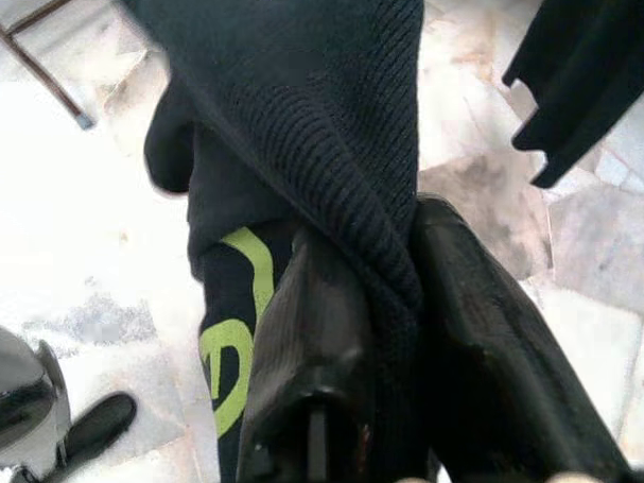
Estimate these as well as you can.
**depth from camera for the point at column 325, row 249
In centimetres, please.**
6.2

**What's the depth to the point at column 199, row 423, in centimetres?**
71.0

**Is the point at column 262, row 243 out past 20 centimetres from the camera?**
Nope.

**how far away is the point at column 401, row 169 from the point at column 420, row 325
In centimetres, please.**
2.6

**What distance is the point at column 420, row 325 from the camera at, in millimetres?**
62

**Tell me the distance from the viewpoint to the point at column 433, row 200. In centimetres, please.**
7.6

